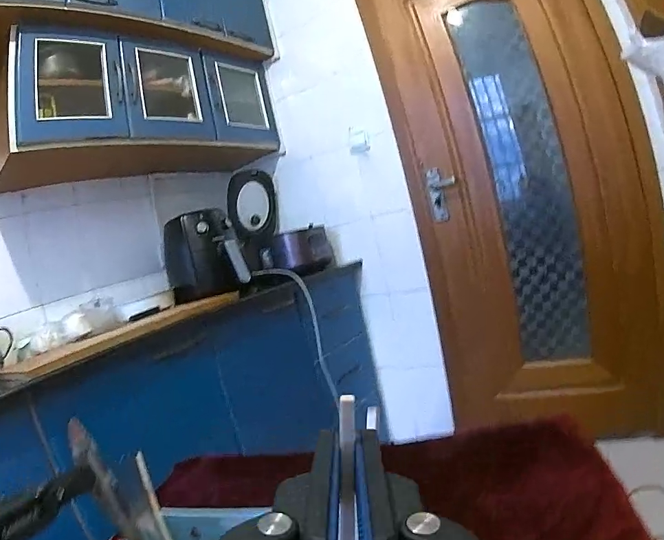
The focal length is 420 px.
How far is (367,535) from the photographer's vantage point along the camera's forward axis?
71 millimetres

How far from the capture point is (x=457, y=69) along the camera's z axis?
4.229 feet

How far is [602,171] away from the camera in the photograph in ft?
3.657

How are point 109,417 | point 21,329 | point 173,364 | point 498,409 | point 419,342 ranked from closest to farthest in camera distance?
point 109,417, point 173,364, point 21,329, point 498,409, point 419,342

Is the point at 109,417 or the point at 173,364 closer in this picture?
the point at 109,417

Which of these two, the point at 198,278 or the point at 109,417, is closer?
the point at 109,417

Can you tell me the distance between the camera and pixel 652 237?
105.4 cm

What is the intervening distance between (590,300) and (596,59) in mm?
809

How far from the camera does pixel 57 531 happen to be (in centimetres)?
54.9

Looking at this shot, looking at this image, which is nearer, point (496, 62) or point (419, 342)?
point (496, 62)

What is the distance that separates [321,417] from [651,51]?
1295 mm

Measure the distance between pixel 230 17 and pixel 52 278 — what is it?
1.158 metres

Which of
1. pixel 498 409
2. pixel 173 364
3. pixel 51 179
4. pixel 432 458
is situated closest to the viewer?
pixel 432 458

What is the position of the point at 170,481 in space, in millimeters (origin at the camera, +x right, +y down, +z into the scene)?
(-240, 299, 524)

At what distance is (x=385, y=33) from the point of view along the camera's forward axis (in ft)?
4.540

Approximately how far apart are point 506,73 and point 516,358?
0.979 m

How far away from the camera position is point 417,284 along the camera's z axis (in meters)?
1.524

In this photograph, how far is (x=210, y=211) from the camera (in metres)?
1.312

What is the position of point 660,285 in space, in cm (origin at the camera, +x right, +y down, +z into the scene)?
(104.9, 0.6, 105.5)

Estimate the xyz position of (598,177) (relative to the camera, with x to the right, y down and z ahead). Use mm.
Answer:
(833, -326, 1126)

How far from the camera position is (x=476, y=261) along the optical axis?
1373mm

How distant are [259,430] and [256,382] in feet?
0.426

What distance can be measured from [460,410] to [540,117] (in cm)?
108.8
